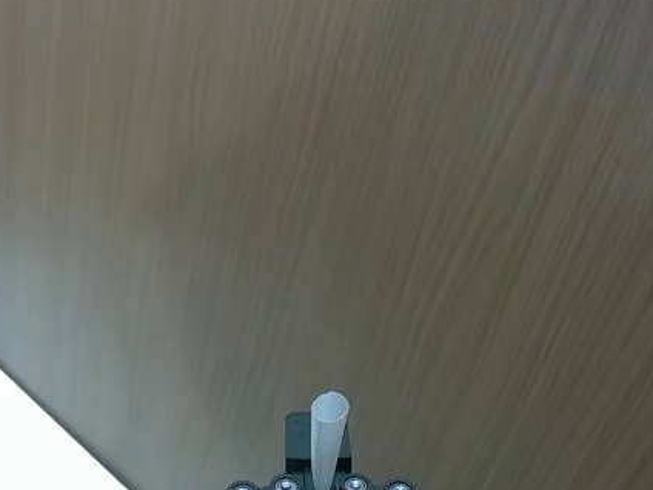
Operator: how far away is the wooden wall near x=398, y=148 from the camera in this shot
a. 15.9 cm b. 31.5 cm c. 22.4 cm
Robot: b
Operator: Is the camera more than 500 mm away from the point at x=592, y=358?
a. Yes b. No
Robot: b
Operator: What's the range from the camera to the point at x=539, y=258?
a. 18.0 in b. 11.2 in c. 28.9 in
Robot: b
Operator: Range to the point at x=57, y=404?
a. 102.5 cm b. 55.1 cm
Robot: b
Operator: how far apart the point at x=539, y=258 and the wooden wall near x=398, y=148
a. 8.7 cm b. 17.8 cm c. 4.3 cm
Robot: a
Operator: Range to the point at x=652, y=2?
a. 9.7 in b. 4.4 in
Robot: a
